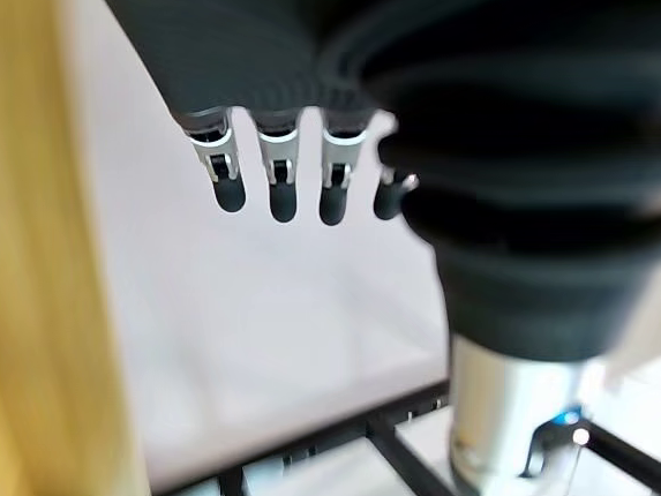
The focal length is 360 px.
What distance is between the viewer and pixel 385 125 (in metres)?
0.38

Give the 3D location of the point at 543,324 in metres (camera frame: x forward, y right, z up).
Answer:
(0.065, 0.039, -0.014)

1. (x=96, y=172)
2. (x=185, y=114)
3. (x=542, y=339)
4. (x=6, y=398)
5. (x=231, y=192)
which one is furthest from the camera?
(x=96, y=172)

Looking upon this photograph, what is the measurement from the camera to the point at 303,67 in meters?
0.07

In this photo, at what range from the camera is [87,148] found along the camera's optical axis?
265mm

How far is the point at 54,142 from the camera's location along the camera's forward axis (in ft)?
0.64

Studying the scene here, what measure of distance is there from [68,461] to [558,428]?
0.999ft

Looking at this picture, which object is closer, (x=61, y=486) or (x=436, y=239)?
(x=436, y=239)

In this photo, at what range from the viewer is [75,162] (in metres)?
0.20

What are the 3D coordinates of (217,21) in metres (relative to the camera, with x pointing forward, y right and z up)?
(0.065, -0.019, 0.039)

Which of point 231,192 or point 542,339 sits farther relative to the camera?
point 231,192

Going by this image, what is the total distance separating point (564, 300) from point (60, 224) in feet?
0.79

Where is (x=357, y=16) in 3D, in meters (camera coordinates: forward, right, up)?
(0.055, 0.004, 0.033)

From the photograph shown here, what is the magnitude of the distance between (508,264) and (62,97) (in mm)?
231

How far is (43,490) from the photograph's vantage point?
238mm

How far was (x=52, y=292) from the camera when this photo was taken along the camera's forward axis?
20.7cm

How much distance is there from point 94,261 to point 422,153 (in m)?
0.22

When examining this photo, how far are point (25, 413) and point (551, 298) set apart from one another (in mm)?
294

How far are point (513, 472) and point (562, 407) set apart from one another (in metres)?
0.02

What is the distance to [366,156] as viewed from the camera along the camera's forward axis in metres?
0.41

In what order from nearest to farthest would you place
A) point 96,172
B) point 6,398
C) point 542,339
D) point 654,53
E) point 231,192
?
1. point 654,53
2. point 542,339
3. point 231,192
4. point 6,398
5. point 96,172

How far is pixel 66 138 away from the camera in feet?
0.65

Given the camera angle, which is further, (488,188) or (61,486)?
(61,486)
